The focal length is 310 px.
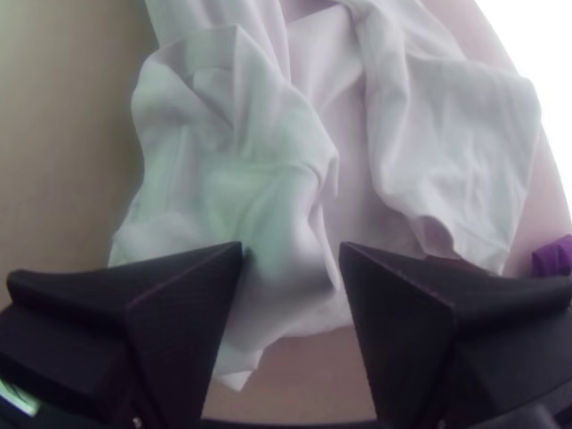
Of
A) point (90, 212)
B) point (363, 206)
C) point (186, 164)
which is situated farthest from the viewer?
point (363, 206)

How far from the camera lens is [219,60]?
0.125 m

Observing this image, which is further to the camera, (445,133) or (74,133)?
(445,133)

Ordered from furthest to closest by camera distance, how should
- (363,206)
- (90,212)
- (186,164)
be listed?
(363,206)
(90,212)
(186,164)

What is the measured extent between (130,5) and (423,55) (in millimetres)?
254

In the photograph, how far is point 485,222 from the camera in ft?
0.706

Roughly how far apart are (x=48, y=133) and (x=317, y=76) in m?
0.195

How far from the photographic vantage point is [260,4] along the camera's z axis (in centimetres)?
14.3

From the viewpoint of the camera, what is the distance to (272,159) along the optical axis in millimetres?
114

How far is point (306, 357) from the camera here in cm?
18.9

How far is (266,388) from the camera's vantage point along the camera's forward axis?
0.588 ft

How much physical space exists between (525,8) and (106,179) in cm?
73.0

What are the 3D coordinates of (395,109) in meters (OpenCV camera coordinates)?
(0.078, -0.073, 0.198)

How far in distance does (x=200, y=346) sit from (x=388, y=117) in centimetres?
18.6

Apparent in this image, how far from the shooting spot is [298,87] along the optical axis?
0.634 ft

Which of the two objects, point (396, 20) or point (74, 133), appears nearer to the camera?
point (74, 133)

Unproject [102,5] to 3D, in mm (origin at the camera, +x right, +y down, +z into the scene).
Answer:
(-154, -162, 172)

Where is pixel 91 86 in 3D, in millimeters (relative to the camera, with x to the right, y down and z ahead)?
(-137, -83, 167)

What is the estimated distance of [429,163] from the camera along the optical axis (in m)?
0.194

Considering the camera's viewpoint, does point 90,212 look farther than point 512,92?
No

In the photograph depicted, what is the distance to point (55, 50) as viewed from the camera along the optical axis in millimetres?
159

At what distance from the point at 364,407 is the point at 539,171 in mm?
346

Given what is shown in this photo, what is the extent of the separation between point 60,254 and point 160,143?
105 millimetres
